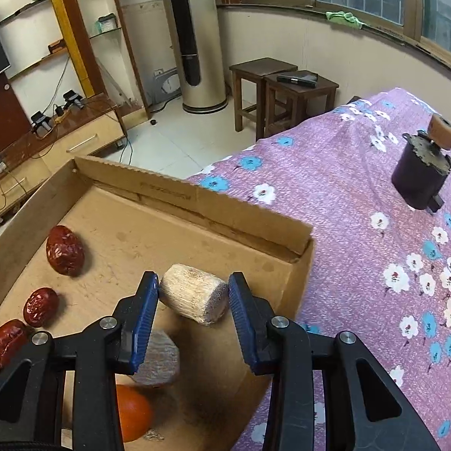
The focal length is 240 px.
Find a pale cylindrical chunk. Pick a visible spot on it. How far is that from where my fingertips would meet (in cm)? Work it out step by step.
Where the fingertips would meet: pixel (193, 282), depth ≈ 12.9 cm
Pale cylindrical chunk: pixel (190, 291), depth ≈ 11.2 cm
Forward = object depth - fingertip depth = 11.2 - 12.9 = -1.7 cm
Right of the fingertips ≈ -0.2 cm
Down from the fingertips ≈ 0.0 cm
Straight-line distance = √(forward² + right² + down²) = √((-1.7)² + (-0.2)² + 0.0²) = 1.7 cm
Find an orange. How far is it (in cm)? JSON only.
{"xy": [135, 412], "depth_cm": 8.1}
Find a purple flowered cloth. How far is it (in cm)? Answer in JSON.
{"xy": [392, 246], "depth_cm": 13.9}
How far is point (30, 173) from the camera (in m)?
1.27
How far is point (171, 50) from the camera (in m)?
1.59
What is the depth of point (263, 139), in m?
0.23
